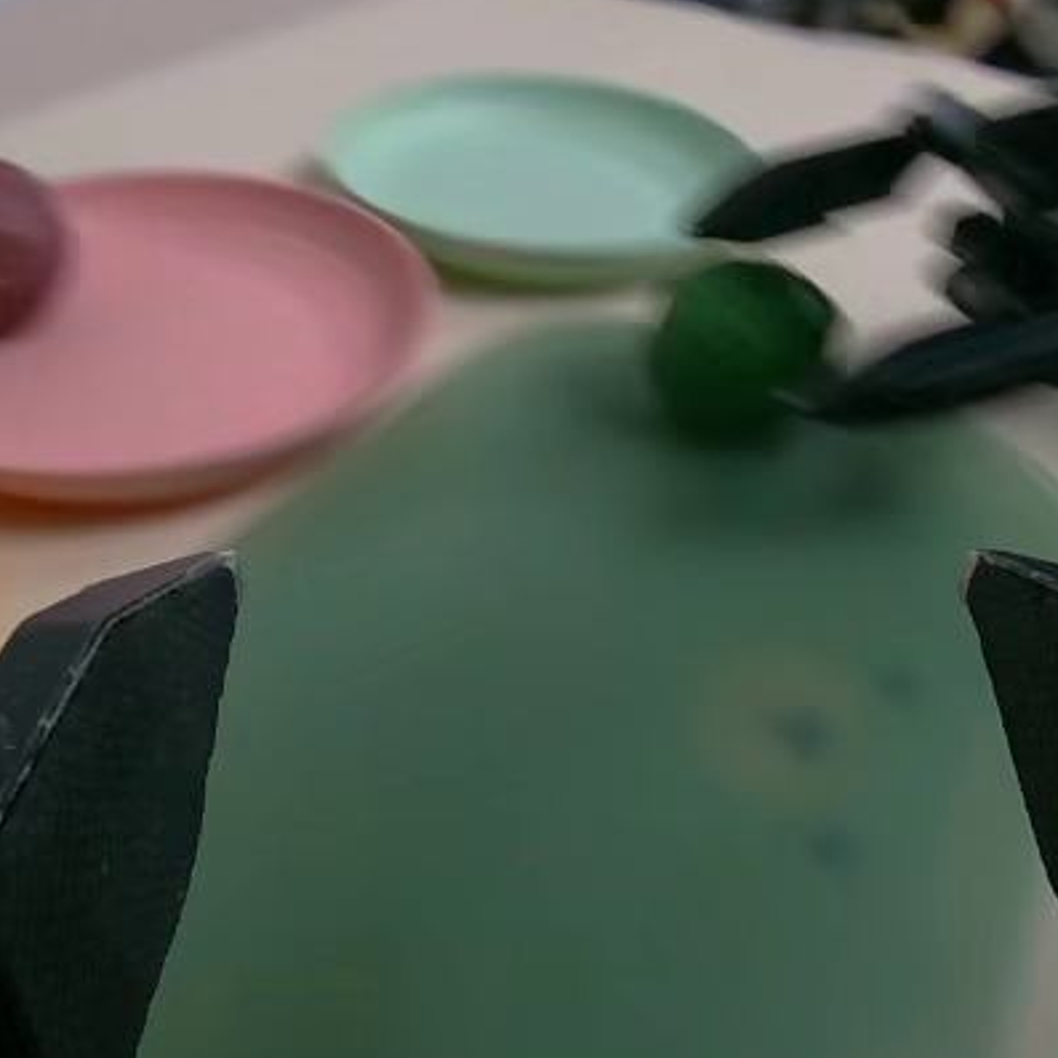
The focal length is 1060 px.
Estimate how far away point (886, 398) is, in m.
0.273
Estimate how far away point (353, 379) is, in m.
0.348
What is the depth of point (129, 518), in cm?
29.4
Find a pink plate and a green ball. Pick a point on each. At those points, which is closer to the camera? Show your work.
Pink plate: pixel (235, 318), depth ≈ 37.8 cm
Green ball: pixel (747, 331), depth ≈ 29.9 cm
Compare the depths: 29.9 < 37.8
Answer: green ball
